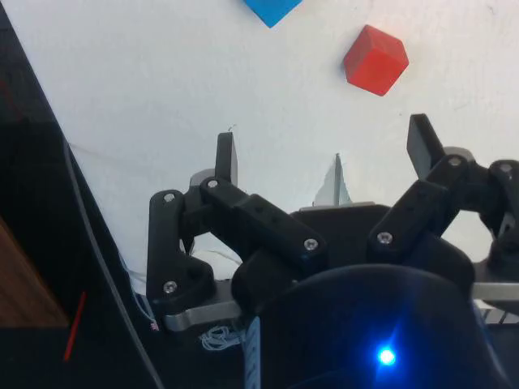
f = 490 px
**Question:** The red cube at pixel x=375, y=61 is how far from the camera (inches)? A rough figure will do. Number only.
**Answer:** 21

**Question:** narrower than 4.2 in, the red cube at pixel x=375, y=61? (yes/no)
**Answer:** yes

